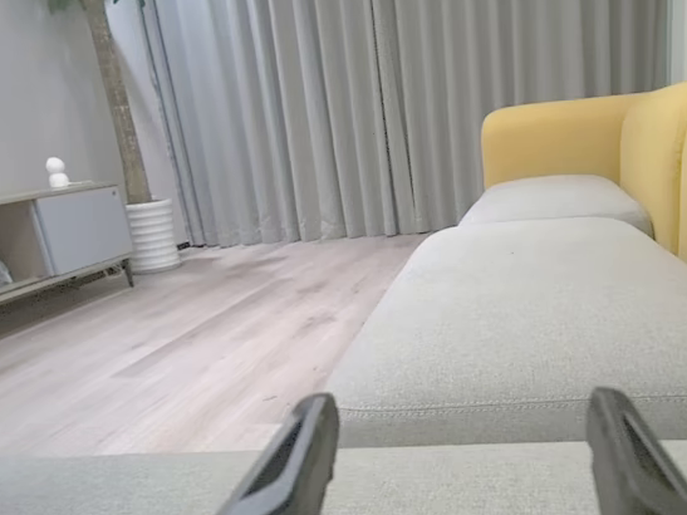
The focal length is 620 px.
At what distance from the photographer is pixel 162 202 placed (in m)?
3.505

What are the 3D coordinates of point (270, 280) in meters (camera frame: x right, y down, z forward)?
(-0.324, 0.114, 2.948)

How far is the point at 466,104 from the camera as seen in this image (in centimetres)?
363.0

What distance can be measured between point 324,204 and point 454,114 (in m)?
0.950

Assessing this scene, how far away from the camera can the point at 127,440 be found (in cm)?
145.0

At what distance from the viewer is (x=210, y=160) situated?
13.636ft

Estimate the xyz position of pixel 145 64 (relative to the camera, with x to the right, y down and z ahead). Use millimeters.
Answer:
(-1138, -1109, 4114)

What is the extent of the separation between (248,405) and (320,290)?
1.152m

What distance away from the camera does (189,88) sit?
4119 millimetres

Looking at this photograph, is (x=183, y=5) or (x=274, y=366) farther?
(x=183, y=5)

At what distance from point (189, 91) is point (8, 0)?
1.092 m

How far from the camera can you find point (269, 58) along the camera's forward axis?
393.0 cm

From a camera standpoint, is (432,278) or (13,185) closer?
(432,278)

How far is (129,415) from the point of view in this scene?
1587mm

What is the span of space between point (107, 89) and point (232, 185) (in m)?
0.899

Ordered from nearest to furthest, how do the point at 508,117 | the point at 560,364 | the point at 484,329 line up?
1. the point at 560,364
2. the point at 484,329
3. the point at 508,117

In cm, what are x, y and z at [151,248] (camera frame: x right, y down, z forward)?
(-97.9, -3.1, 347.8)

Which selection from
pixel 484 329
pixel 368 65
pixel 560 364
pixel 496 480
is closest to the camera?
pixel 496 480

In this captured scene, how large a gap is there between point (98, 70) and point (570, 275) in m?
3.358

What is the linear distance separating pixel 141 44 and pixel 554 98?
2.424 m

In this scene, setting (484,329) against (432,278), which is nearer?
(484,329)

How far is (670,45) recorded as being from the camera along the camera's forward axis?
320.0 cm

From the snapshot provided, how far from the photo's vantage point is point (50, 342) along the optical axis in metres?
2.377
